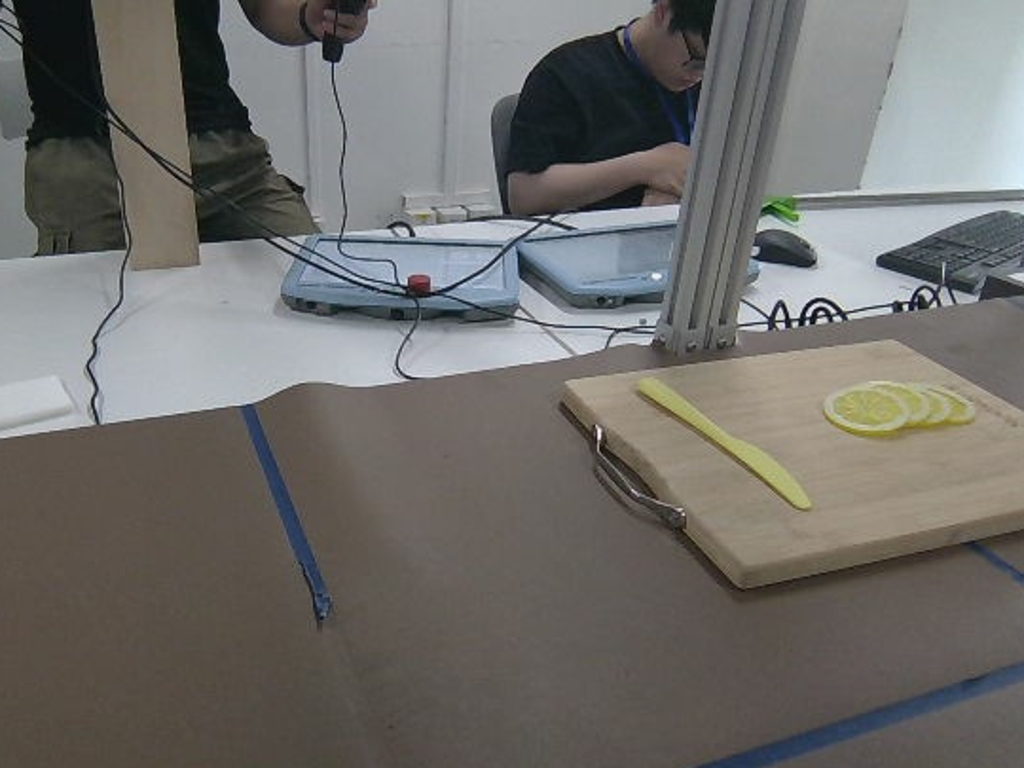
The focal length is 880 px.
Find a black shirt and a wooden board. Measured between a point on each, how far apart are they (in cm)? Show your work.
Black shirt: pixel (590, 107), depth ≈ 171.9 cm
Wooden board: pixel (918, 490), depth ≈ 57.3 cm
Difference across the image ≈ 64.9 cm
Depth difference = 171.9 - 57.3 = 114.6 cm
Distance = √(difference across the image² + depth difference²) = √(64.9² + 114.6²) = 131.7 cm
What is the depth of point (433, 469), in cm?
60.7
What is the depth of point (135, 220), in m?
1.165
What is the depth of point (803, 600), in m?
0.502
